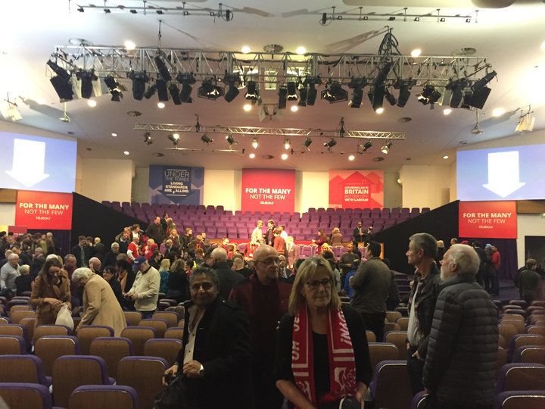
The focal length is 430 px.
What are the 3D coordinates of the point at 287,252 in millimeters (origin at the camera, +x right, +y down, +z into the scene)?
(407, 1325, 11828)

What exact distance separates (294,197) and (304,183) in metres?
0.80

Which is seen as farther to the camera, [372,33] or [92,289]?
[372,33]

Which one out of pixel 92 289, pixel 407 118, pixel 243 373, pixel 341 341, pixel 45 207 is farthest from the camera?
pixel 45 207

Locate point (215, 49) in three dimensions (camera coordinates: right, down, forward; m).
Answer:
(-1.10, -2.98, 8.25)

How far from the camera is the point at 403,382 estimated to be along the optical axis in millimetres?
2758

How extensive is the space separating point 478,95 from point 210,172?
12.9 meters

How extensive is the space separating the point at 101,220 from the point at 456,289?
14106 mm

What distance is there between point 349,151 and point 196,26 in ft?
30.8

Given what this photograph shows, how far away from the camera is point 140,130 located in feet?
45.3

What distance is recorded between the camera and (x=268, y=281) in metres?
2.64

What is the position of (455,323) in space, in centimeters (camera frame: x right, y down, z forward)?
(86, 56, 202)

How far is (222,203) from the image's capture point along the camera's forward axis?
19.0 m

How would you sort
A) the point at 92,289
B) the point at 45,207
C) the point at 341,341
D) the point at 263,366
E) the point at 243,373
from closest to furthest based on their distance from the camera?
the point at 341,341 → the point at 243,373 → the point at 263,366 → the point at 92,289 → the point at 45,207

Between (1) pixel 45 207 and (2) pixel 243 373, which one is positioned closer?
(2) pixel 243 373

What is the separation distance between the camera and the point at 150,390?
2820 mm

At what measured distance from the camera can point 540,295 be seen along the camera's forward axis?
3.74 ft

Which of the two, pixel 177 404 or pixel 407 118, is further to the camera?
pixel 407 118

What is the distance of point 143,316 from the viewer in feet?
18.8

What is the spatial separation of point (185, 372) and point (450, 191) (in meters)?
17.4

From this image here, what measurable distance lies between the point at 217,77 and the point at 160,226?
5.46 m

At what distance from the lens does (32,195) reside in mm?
14258

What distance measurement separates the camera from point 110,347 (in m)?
3.32
